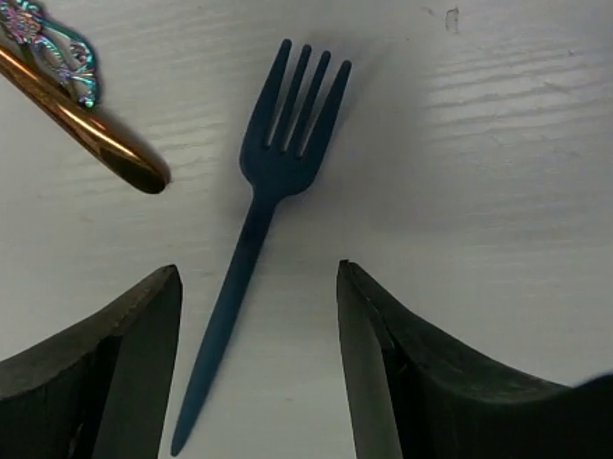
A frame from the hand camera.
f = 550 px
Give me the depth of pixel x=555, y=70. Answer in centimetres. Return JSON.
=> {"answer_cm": 14.1}
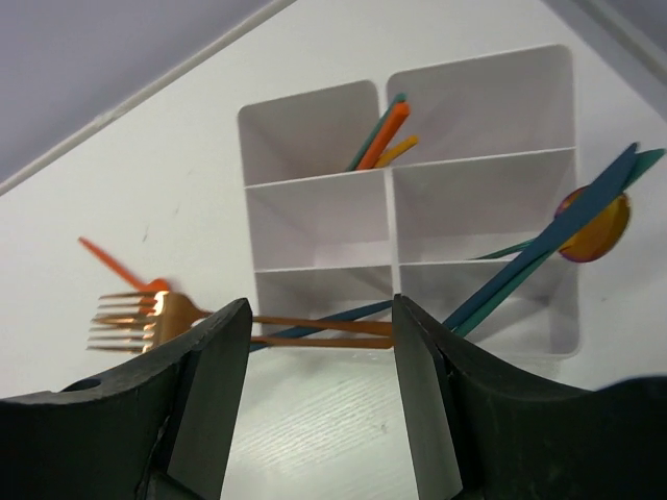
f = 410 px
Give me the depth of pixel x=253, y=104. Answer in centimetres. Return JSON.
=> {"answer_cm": 25.6}
